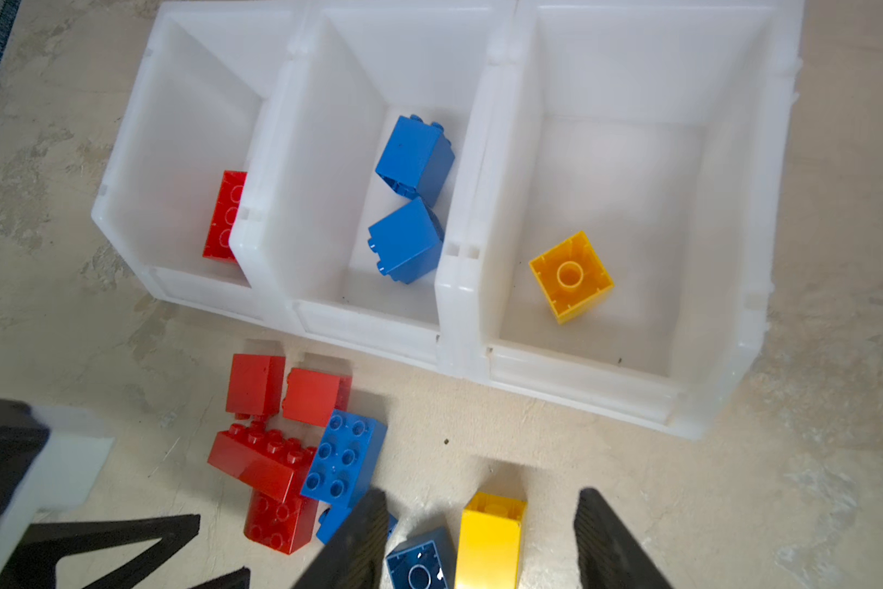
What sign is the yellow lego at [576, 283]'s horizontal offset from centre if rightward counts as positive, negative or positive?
positive

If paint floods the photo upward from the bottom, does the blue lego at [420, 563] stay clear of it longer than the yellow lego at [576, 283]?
no

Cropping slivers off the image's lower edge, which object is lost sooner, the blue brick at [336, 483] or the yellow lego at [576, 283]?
the blue brick

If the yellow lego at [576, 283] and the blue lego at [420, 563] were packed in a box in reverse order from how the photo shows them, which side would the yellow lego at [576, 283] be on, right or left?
left

